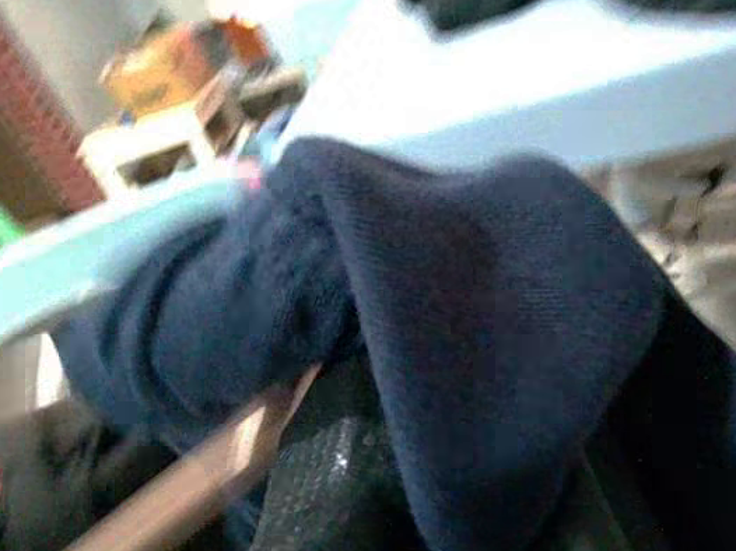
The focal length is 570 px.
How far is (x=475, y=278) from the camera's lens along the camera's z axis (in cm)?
6.4

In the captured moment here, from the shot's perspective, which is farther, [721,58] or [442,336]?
[721,58]

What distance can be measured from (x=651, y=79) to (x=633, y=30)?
0.145ft

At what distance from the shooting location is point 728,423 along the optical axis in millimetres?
83

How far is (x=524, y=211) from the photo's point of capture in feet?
0.235

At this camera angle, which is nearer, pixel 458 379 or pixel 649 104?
pixel 458 379

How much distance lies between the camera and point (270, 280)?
75mm

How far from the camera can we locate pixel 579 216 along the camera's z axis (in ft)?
0.230

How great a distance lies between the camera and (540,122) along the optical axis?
221mm

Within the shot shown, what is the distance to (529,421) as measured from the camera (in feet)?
0.187

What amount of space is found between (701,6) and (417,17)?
0.198 m

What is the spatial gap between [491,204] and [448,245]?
0.011 m

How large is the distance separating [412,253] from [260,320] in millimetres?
25

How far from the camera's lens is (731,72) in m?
0.201

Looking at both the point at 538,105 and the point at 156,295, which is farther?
the point at 538,105

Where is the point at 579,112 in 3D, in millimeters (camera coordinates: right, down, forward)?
(83, -64, 216)

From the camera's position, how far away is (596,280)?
0.066 m

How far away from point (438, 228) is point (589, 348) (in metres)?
0.022

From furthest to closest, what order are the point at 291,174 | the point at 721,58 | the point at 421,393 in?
the point at 721,58, the point at 291,174, the point at 421,393

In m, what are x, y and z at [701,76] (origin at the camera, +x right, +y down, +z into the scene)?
(0.124, -0.074, 0.204)

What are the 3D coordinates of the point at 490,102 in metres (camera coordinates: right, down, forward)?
(0.050, -0.071, 0.229)

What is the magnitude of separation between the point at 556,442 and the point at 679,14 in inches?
9.43

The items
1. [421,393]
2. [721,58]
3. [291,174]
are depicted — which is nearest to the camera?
[421,393]
